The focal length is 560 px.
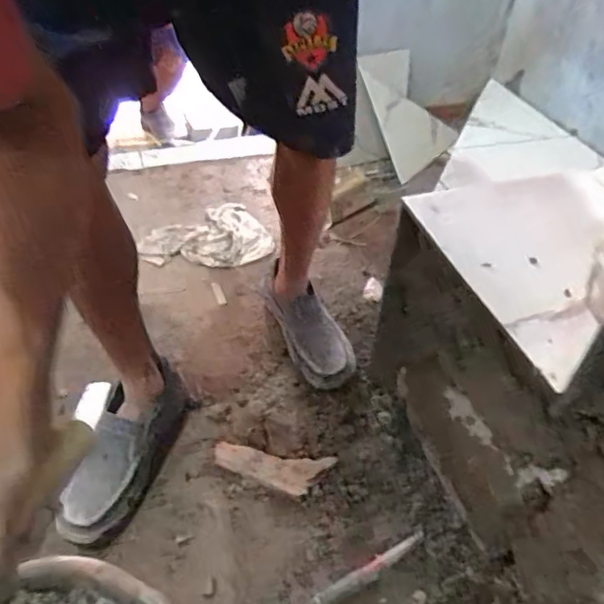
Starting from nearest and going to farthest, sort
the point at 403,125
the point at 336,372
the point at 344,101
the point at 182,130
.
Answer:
1. the point at 344,101
2. the point at 336,372
3. the point at 403,125
4. the point at 182,130

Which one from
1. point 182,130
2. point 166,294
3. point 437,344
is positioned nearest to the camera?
point 437,344

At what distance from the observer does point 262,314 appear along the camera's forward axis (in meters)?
1.02

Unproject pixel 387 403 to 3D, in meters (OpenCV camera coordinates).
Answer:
(0.129, 0.153, 0.838)

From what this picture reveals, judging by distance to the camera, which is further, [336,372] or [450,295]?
[336,372]

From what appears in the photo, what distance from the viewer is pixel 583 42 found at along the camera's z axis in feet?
3.73

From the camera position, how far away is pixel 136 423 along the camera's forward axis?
744 mm

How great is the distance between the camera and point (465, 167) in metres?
1.14

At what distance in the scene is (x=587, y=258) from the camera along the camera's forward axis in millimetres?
598

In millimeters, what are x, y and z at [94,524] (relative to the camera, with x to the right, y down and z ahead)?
(-257, 276, 691)

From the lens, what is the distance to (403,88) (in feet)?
4.33

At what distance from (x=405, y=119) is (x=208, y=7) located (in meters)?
0.89

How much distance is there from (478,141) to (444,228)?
646 mm

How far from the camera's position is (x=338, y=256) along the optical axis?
1125mm

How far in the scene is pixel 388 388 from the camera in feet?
2.77

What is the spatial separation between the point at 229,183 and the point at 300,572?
0.89m

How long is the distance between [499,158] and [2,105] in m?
0.99

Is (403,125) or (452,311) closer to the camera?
(452,311)

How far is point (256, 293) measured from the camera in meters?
1.05

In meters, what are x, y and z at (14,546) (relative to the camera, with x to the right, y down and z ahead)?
(-0.153, 0.130, 0.297)

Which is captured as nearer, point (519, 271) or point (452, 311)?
point (519, 271)

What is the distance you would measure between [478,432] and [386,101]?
0.90 m

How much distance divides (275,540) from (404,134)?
3.228 ft
